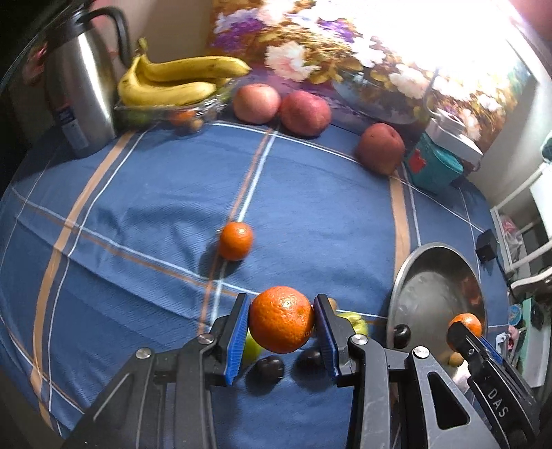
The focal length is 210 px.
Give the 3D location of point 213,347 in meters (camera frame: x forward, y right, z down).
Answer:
(0.073, -0.026, 0.041)

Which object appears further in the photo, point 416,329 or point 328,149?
point 328,149

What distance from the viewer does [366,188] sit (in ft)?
0.90

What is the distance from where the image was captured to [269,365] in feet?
0.51

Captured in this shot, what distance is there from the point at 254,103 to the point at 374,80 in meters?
0.20

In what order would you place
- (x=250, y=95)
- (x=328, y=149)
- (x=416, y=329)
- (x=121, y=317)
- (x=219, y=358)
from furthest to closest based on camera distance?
(x=328, y=149)
(x=250, y=95)
(x=416, y=329)
(x=121, y=317)
(x=219, y=358)

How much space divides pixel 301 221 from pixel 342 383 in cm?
18.8

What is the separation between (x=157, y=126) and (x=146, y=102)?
55 mm

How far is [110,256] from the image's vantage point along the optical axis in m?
0.18

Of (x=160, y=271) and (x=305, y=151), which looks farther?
(x=305, y=151)

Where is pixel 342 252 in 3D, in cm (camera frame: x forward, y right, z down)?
(22.7, 7.0, 1.0)

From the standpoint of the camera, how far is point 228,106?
28.0 cm

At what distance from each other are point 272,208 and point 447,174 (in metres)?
0.31

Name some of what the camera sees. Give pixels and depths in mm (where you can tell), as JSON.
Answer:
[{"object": "loose orange", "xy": [235, 241], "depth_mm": 182}, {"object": "steel thermos", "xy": [79, 90]}, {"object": "glass dish", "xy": [166, 111]}, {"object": "green apple", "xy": [252, 345]}]

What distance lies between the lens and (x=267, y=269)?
0.21 meters

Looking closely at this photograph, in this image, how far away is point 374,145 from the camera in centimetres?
25.9

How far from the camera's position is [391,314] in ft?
0.58

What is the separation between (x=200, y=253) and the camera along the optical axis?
0.20 metres
